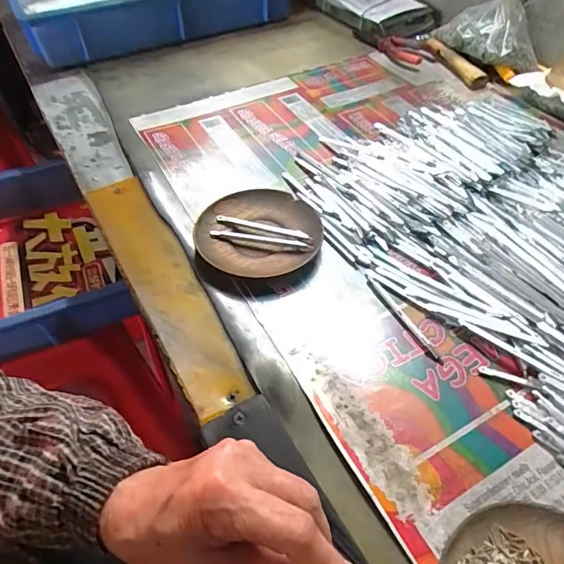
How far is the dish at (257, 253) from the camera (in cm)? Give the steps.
Opposite edges: (192, 233), (323, 233)
True size ~ 12.3 cm
Apparent size = 323 - 192 = 131 px
Focal length ~ 440 px
Depth = focal length * true size / apparent size = 440 * 12.3 / 131 = 41.3 cm
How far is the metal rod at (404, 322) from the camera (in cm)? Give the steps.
Opposite edges: (368, 277), (442, 363)
True size ~ 9.3 cm
Apparent size = sqrt((442 - 368)**2 + (363 - 277)**2) = 113 px
Depth = focal length * true size / apparent size = 440 * 9.3 / 113 = 36.2 cm
